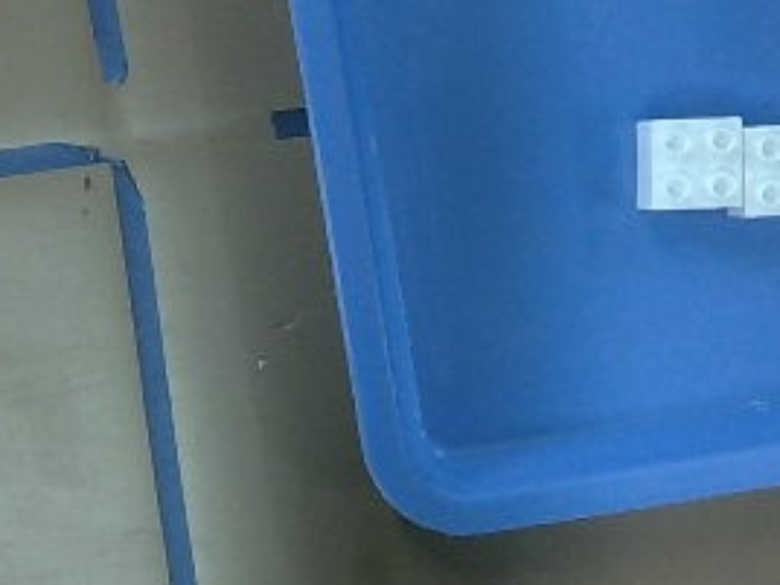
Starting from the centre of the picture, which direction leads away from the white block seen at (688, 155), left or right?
Left.
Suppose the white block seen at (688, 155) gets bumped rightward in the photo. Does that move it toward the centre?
No.
